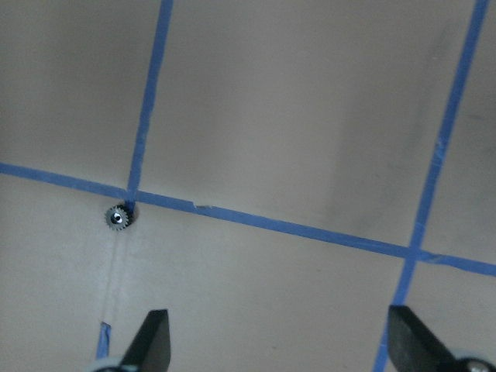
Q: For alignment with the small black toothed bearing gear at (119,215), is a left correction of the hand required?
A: Yes.
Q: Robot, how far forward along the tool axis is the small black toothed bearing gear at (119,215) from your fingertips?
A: The axial distance from the jaws to the small black toothed bearing gear at (119,215) is 153 mm.
